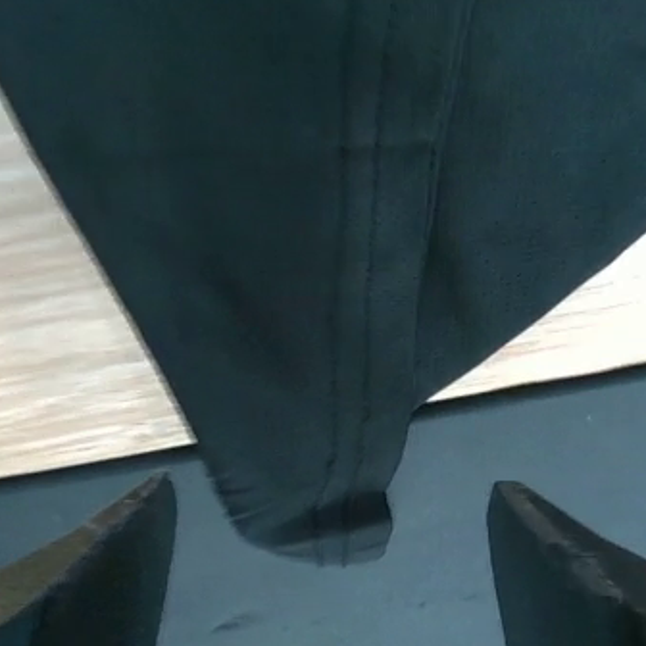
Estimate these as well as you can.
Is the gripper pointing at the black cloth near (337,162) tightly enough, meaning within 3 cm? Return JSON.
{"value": false}
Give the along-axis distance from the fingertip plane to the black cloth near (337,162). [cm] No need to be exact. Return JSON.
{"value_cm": 5}
